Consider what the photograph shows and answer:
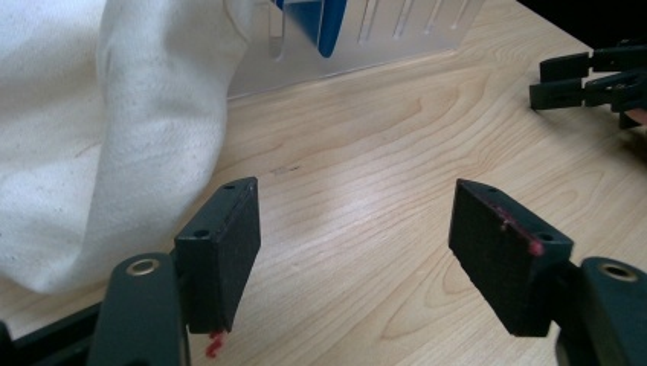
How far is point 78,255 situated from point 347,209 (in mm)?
137

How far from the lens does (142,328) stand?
0.050 meters

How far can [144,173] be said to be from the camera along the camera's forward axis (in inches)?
3.35

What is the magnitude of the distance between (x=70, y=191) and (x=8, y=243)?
2.1 centimetres

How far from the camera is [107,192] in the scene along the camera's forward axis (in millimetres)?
84

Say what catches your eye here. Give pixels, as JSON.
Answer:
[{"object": "bag", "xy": [98, 115]}]

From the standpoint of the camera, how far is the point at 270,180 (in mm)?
200

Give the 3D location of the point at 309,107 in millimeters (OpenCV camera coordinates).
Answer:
(-11, -56, 246)

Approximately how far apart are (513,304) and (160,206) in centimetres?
8.8

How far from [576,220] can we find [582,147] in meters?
0.097

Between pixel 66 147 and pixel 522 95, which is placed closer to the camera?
pixel 66 147

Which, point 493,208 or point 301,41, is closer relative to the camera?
point 493,208

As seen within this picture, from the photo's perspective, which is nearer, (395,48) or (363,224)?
(363,224)

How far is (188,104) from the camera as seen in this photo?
93 millimetres

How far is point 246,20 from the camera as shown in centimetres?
14.2

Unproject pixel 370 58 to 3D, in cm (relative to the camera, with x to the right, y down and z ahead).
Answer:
(4.0, -10.7, 28.3)

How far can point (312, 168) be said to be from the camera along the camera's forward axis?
0.212m

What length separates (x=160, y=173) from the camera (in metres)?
0.087
